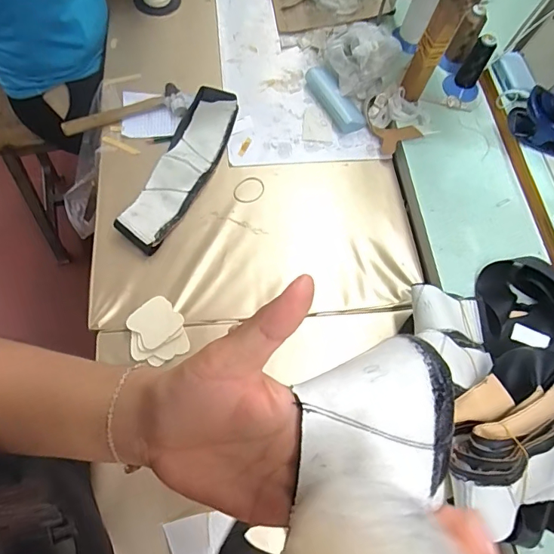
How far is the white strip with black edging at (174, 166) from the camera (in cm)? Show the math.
Edge pixels: (230, 92), (133, 244)
Physical span ≈ 30.5 cm
Span in pixels = √((230 - 133)² + (244 - 92)²) = 180 px
Focal length ≈ 440 px
Depth = focal length · physical span / span in pixels = 440 · 30.5 / 180 = 74.6 cm
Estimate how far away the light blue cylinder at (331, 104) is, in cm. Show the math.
Edge pixels: (310, 68), (356, 131)
Physical span ≈ 15.0 cm
Span in pixels = √((356 - 310)² + (131 - 68)²) = 78 px
Depth = focal length · physical span / span in pixels = 440 · 15.0 / 78 = 84.6 cm
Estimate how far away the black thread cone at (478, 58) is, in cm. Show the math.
Edge pixels: (490, 34), (461, 87)
Physical span ≈ 11.2 cm
Span in pixels = √((490 - 461)² + (87 - 34)²) = 60 px
Depth = focal length · physical span / span in pixels = 440 · 11.2 / 60 = 82.1 cm
